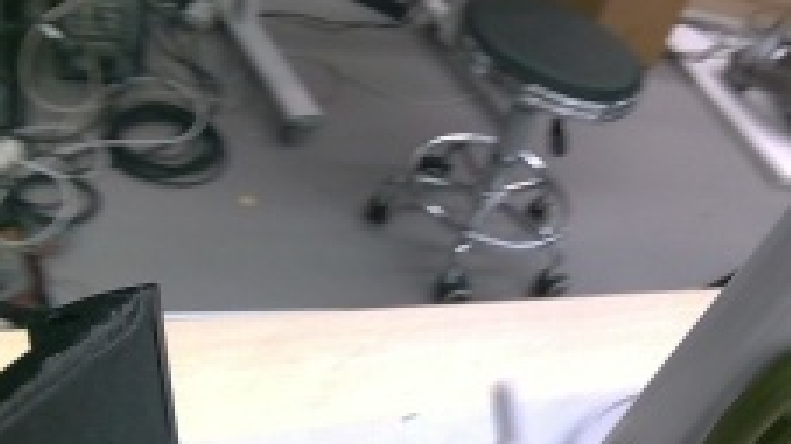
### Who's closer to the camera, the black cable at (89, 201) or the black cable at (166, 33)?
The black cable at (89, 201).

